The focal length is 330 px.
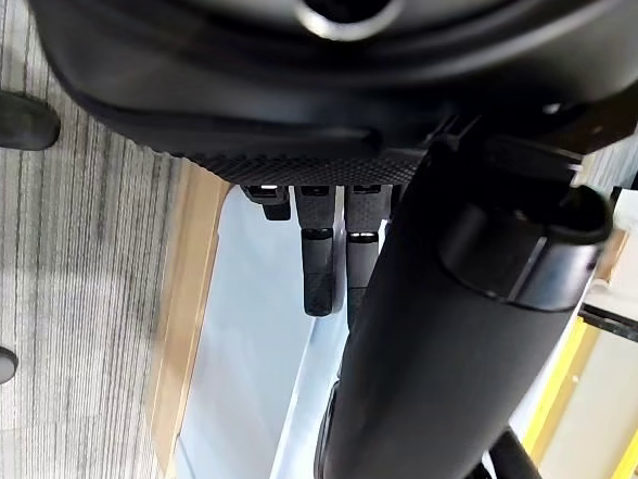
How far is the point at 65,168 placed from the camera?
47.6 centimetres

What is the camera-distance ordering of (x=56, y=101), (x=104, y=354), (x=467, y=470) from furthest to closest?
(x=104, y=354), (x=56, y=101), (x=467, y=470)

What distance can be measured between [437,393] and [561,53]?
0.207 feet

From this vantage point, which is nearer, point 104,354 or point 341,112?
point 341,112

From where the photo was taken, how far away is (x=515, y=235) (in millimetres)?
52

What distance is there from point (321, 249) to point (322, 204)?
0.02m

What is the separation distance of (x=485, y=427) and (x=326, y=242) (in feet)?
0.32

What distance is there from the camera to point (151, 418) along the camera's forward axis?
62.7 centimetres

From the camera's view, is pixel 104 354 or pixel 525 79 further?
pixel 104 354

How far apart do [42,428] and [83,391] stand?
0.261 feet

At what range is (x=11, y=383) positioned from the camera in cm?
51.3

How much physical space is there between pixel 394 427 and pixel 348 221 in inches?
3.49

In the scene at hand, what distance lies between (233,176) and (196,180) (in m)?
0.45

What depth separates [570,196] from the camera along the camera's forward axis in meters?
0.06

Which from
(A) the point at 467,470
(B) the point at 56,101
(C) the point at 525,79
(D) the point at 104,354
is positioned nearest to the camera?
(C) the point at 525,79

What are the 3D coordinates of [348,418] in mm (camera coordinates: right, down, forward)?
(7, 45, 81)

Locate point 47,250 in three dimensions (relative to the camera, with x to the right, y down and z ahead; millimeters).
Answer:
(-382, 16, 491)

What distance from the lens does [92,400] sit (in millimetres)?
574

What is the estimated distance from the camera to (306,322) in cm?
20.4

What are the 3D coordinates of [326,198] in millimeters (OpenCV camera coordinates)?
(3, -17, 135)

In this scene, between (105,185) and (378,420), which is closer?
(378,420)

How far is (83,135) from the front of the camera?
1.558 feet

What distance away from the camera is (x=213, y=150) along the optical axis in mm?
66
